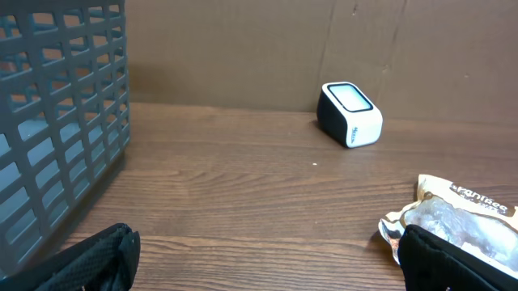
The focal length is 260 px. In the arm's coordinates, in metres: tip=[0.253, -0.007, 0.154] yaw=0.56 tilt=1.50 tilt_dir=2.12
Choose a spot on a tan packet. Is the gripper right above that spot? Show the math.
Tan packet: at (473, 221)
Spot straight below the gripper: below the picture
Gap right in the picture: about 0.270 m
Gap up in the picture: about 0.158 m
Picture right, in the arm's axes = (cos(yaw), sin(yaw)) = (cos(0.56), sin(0.56)) = (0.847, 0.531)
Picture up, in the arm's axes = (-sin(yaw), cos(yaw)) = (-0.531, 0.847)
Move = gap right * picture right + gap up * picture up = 0.270 * (0.847, 0.531) + 0.158 * (-0.531, 0.847) = (0.145, 0.277) m
Goal = tip + move = (0.253, -0.007) + (0.145, 0.277) = (0.398, 0.270) m
Length of the move = sqrt(0.145^2 + 0.277^2) = 0.313 m
Lined up (within 0.02 m)? 0.313 >= 0.02, so no
